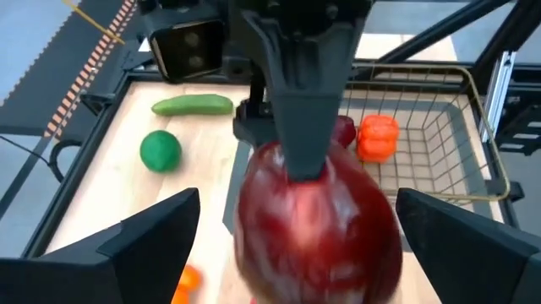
**Question:** side-to-side offset of the orange fruit at (190, 278) from fingertips
**Answer:** Around 12.4 centimetres to the left.

**Question:** How far do I need to slide sideways to line up with the dark red apple at (318, 249)?
**Answer:** 0.6 centimetres to the right or so.

**Question:** How far ahead of your fingertips is the orange fruit at (190, 278), counting only the way the gripper faces?
**Answer:** Around 19.9 centimetres to go.

**Question:** Determine, in the wrist camera frame, whether the TCP must shift up or down to point straight at the orange fruit at (190, 278).
**Answer:** Go down.

